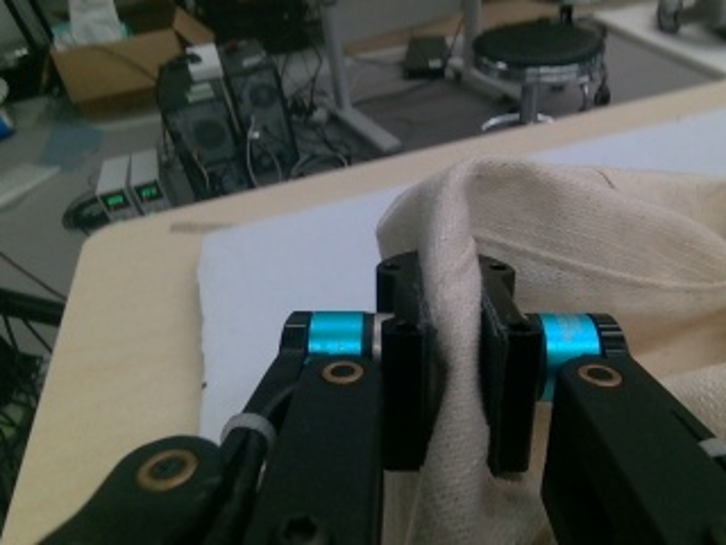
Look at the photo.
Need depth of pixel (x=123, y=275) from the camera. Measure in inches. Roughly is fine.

Approximately 14 in

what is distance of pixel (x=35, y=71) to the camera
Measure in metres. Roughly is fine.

Approximately 2.37 m

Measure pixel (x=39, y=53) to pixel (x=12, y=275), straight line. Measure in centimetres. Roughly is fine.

Approximately 152 cm

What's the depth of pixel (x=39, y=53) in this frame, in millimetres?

Approximately 2348 mm

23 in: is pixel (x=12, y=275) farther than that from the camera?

Yes

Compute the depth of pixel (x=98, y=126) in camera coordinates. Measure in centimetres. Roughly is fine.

Approximately 209 cm

